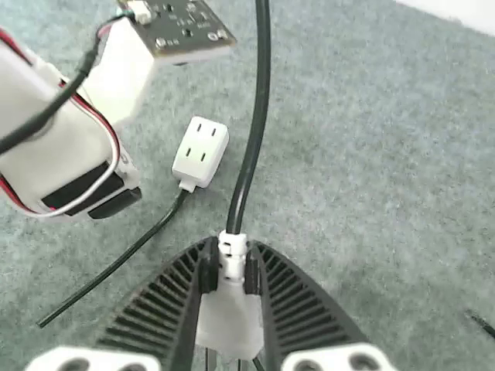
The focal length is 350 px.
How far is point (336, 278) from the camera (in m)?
0.24
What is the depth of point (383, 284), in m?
0.24
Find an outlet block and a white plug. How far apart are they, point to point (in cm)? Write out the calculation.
Outlet block: pixel (202, 151), depth ≈ 27.3 cm
White plug: pixel (228, 297), depth ≈ 13.0 cm
Difference in the image plane ≈ 7.2 cm
Depth difference = 27.3 - 13.0 = 14.3 cm
Total distance = √(difference in the image plane² + depth difference²) = √(7.2² + 14.3²) = 16.0 cm
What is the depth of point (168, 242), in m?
0.25
